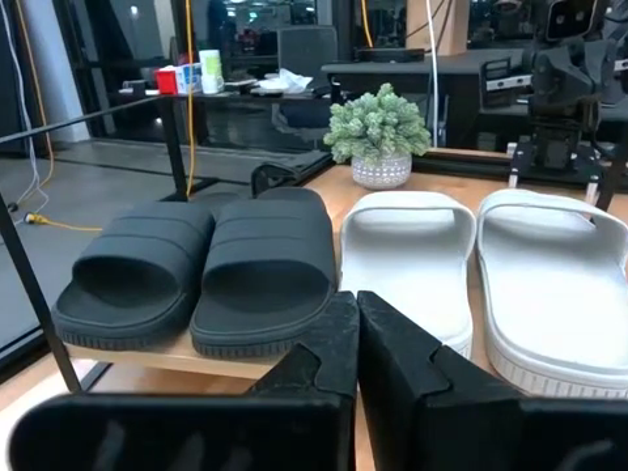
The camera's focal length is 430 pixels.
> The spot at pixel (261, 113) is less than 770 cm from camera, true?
yes
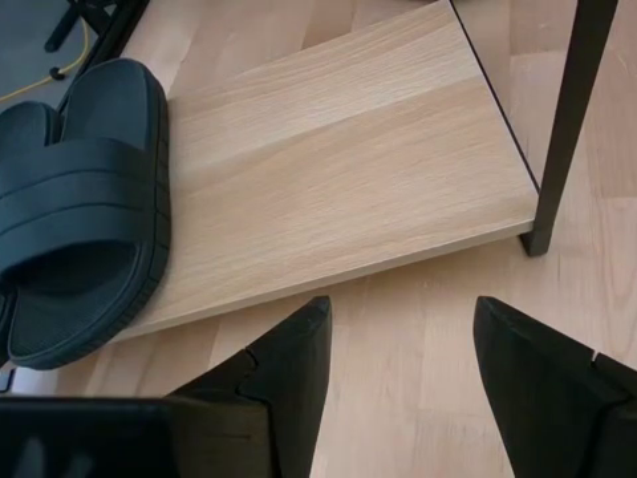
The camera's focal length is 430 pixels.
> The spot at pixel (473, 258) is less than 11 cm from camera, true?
no
